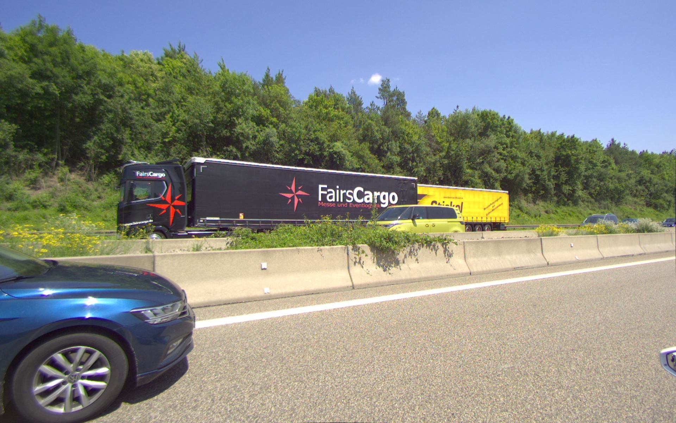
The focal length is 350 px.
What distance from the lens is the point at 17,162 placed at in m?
27.7

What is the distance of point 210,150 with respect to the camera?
3541 cm

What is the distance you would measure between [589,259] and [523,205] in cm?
4941

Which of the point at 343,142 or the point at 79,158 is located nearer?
the point at 79,158

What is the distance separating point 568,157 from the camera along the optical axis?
211 ft

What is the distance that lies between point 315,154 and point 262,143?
20.9ft

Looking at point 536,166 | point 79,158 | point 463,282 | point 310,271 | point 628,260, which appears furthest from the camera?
point 536,166

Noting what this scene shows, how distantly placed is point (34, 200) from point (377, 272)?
2911 centimetres

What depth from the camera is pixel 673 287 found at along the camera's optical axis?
7285mm

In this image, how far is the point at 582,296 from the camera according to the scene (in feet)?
20.9

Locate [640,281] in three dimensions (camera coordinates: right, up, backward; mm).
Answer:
(6808, -1458, -7867)

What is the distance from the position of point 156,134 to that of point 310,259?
99.6 ft

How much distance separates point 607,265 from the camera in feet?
33.7

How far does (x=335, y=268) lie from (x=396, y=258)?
1576 mm

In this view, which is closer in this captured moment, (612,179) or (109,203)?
(109,203)

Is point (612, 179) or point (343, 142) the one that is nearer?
point (343, 142)

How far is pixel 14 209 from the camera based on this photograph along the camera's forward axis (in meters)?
24.1

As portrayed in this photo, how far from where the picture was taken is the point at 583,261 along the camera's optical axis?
10.9 metres

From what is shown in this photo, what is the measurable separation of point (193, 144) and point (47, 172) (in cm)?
1210

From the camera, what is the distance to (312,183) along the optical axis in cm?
1889

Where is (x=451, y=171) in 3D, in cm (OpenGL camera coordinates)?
(1742, 640, -5448)

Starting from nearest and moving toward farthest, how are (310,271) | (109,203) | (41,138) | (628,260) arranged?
(310,271) → (628,260) → (109,203) → (41,138)

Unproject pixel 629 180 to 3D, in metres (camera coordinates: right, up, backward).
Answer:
(66.51, 7.38, -79.71)
